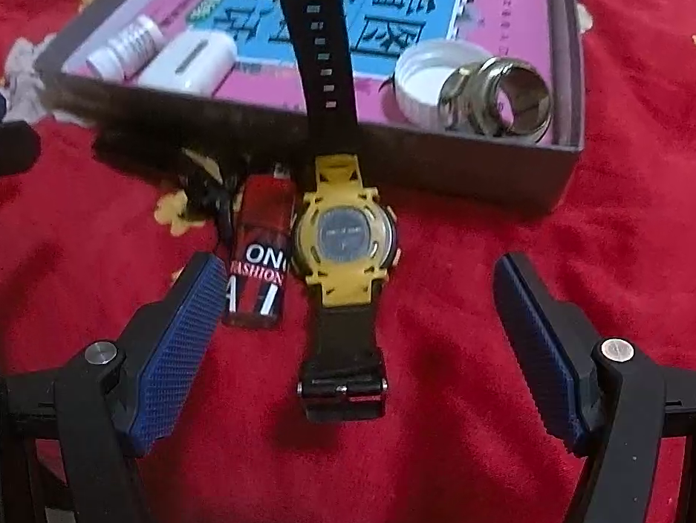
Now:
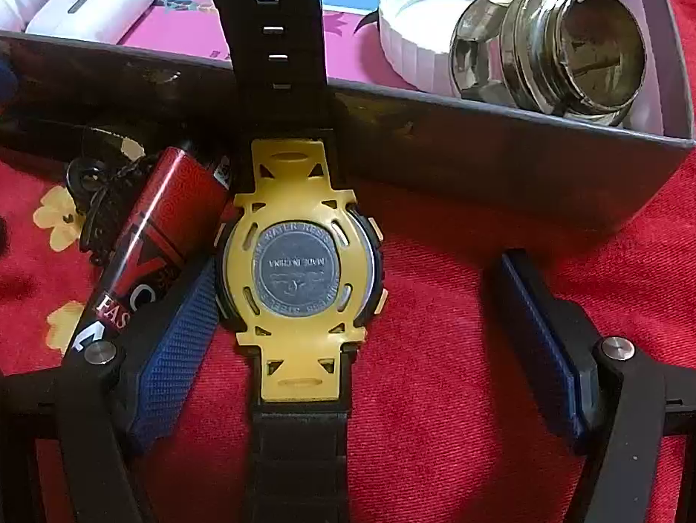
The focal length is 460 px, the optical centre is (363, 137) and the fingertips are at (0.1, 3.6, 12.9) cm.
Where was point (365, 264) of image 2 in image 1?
[386, 233]
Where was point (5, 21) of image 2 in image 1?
[111, 73]
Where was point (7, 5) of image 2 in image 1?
[112, 61]
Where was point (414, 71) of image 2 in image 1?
[417, 116]
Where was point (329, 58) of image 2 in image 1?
[359, 106]
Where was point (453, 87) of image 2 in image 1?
[439, 125]
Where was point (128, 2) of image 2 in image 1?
[217, 66]
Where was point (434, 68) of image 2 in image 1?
[429, 114]
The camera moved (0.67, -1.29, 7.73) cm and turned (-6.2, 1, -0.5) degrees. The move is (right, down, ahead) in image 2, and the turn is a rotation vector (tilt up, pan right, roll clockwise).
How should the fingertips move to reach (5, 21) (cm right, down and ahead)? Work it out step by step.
In image 1: (111, 73)
Lens distortion: too large to triangulate
Estimated depth ~ 15.1 cm
Right of the camera ~ -15.6 cm
Down from the camera ~ -5.1 cm
Offset = (right, down, depth) - fingertips = (-15.6, -5.1, 15.1) - (0.1, 3.6, 12.9) = (-15.7, -8.7, 2.2) cm
Between the fingers? no
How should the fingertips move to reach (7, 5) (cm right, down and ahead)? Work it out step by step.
In image 1: (112, 61)
Lens distortion: too large to triangulate
Estimated depth ~ 15.1 cm
Right of the camera ~ -15.7 cm
Down from the camera ~ -5.8 cm
Offset = (right, down, depth) - fingertips = (-15.7, -5.8, 15.1) - (0.1, 3.6, 12.9) = (-15.8, -9.4, 2.2) cm
Between the fingers? no
